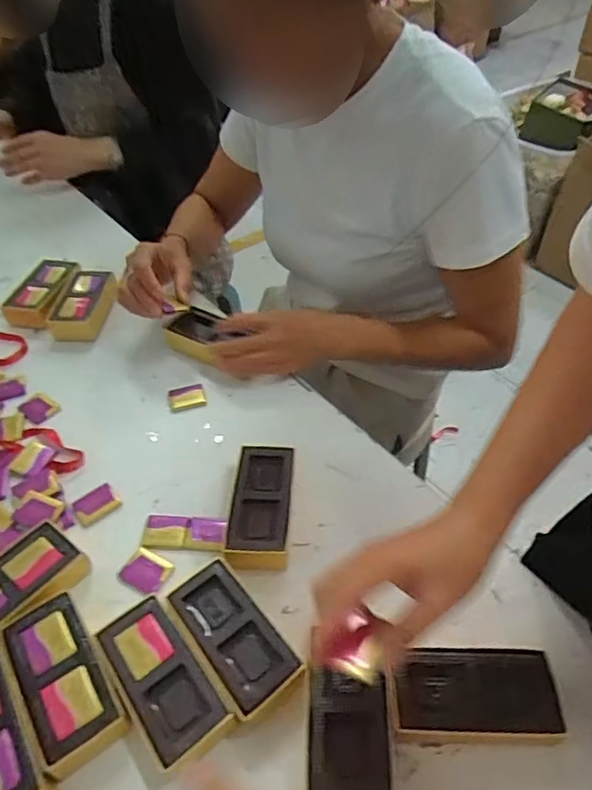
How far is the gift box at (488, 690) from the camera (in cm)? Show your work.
Edge pixels: (391, 693), (558, 693)
True span ≈ 11.9 cm
Span in the image = 558 - 391 = 167 px
Focal length ≈ 550 px
Distance = focal length * true span / span in the image = 550 * 11.9 / 167 = 39.2 cm
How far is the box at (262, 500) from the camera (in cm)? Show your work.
Edge pixels: (263, 446), (254, 570)
True span ≈ 11.5 cm
Span in the image = sqrt((263 - 254)^2 + (570 - 446)^2) = 124 px
Distance = focal length * true span / span in the image = 550 * 11.5 / 124 = 51.0 cm
